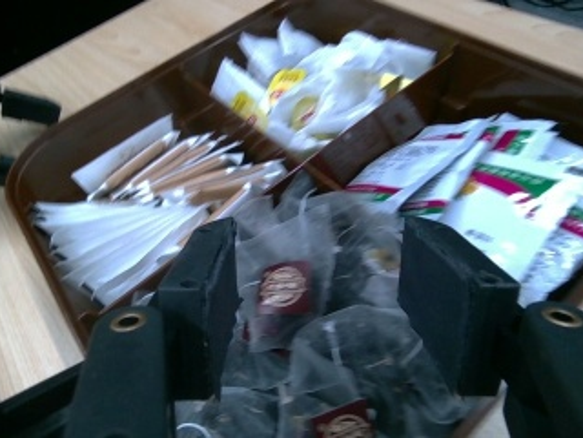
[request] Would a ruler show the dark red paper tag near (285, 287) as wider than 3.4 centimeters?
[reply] No.
